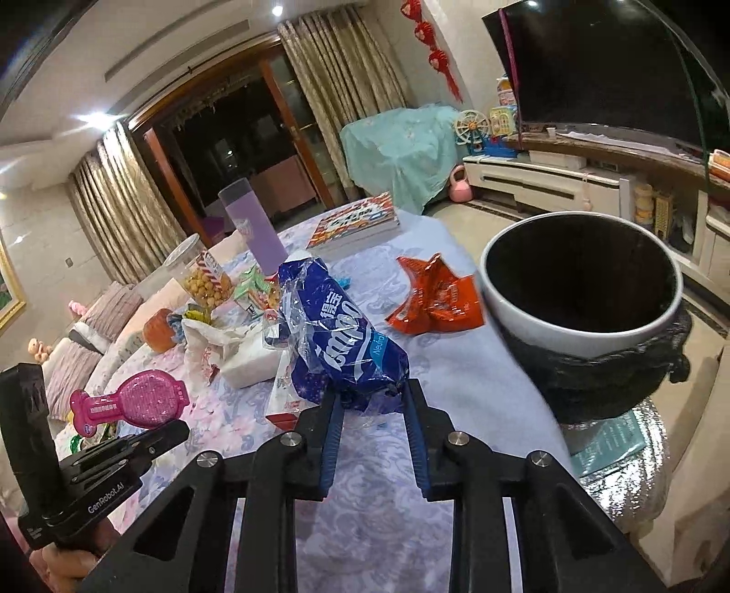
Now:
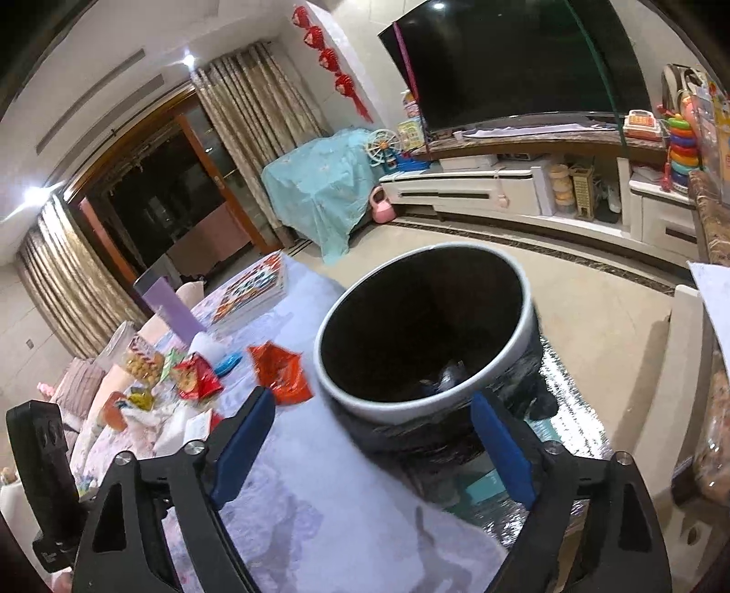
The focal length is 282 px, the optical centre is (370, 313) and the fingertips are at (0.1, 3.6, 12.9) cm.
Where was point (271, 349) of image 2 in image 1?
[439, 264]
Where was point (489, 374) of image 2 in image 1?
[665, 322]
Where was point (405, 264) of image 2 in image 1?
[566, 221]
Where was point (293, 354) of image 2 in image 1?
[457, 277]
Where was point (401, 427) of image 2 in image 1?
[594, 359]
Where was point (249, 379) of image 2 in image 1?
[371, 305]
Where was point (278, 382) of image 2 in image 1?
[440, 304]
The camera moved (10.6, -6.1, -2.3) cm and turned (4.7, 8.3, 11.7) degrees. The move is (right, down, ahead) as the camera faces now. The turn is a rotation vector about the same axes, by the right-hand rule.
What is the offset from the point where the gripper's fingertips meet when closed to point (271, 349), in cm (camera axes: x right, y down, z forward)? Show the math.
Same point in image 1: (439, 264)
Lens distortion: small
With the camera's turn undone = (439, 264) rotated by (-4.7, -8.3, -11.7) degrees = (388, 280)
Parallax in x = 388 − 271 = 117 px
Pixels from centre = 388 − 370 = 18 px
Depth = (focal length × move right − pixels from centre × move ahead) / parallax = (282 × 10.6 − 18 × (-2.3)) / 117 = (2989.2 − (-41.4)) / 117 = 3030.6 / 117 = 25.9 cm
Right of the camera ≈ -9.6 cm
Down from the camera ≈ 3.5 cm
From the fingertips = (right, down, depth) − fingertips = (-9.6, 3.5, 25.9) − (0.1, 3.6, 12.9) = (-9.7, -0.1, 13.0) cm
Between the fingers? no
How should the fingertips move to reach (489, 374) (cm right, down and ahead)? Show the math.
Same point in image 1: (665, 322)
Lens distortion: too large to triangulate
Depth by eye ≈ 15.7 cm
Right of the camera ≈ 7.2 cm
Down from the camera ≈ 3.7 cm
From the fingertips = (right, down, depth) − fingertips = (7.2, 3.7, 15.7) − (0.1, 3.6, 12.9) = (7.1, 0.1, 2.8) cm
Between the fingers? no
